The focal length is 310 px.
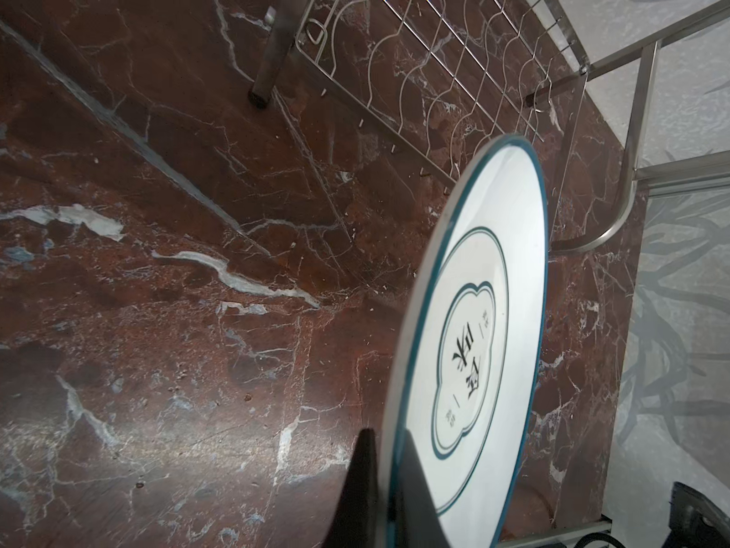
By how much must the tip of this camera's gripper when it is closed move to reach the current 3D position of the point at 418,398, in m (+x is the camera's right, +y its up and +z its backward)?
(0.013, 0.008, -0.019)

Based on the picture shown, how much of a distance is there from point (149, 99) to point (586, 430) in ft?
2.524

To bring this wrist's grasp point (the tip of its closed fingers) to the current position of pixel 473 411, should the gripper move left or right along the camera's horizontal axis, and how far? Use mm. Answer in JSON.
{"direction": "right", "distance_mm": 55}

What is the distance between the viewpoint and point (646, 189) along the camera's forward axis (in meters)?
0.679

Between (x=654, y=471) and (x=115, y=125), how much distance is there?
0.969 meters

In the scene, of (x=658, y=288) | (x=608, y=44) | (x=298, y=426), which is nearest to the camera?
(x=298, y=426)

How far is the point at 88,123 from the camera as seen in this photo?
0.685 feet

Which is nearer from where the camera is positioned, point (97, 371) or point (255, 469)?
point (97, 371)

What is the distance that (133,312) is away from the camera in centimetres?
22.1

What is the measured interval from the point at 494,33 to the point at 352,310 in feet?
1.279

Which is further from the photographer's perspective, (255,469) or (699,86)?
(699,86)

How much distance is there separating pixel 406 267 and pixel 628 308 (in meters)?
0.631

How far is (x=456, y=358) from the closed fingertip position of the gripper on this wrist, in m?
0.061

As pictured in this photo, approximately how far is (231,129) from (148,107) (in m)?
0.051

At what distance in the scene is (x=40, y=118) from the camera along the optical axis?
0.199m

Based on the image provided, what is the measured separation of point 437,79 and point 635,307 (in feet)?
2.371

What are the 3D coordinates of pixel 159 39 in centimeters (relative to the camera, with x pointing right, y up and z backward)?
(-14.1, 15.1, -22.4)

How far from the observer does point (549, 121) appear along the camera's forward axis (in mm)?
465

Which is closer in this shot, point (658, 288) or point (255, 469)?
point (255, 469)

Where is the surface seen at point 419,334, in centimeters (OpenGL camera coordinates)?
(1.4, -1.4, -7.7)

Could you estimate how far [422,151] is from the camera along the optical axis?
0.340 metres

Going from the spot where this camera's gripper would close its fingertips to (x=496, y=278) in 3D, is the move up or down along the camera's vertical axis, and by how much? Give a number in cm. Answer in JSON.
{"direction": "up", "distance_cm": 4.8}

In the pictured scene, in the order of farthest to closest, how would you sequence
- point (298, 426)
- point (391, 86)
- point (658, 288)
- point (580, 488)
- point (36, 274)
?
point (658, 288)
point (580, 488)
point (391, 86)
point (298, 426)
point (36, 274)

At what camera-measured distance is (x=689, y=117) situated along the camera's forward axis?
0.537m

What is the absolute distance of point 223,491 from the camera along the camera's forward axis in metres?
0.250

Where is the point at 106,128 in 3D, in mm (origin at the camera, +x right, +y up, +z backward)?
(-166, 88, -213)

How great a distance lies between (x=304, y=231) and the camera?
0.278m
